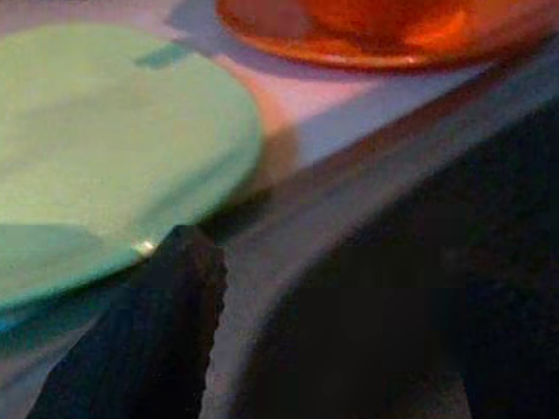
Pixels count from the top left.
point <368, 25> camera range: 282 mm.
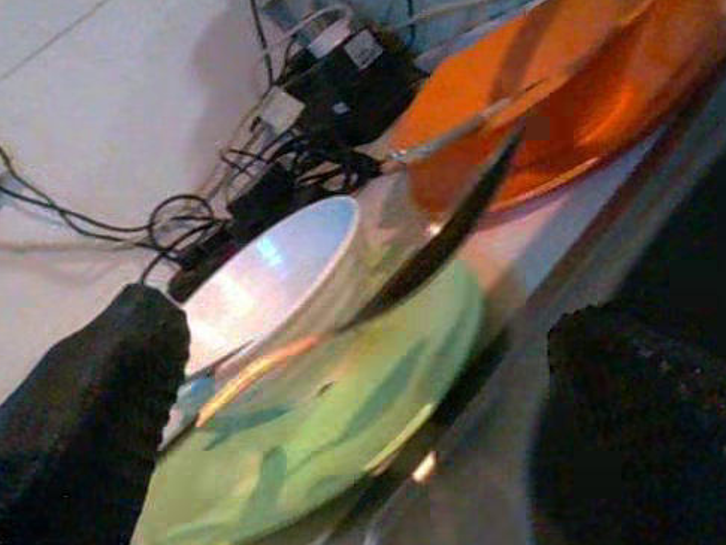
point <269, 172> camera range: 611 mm.
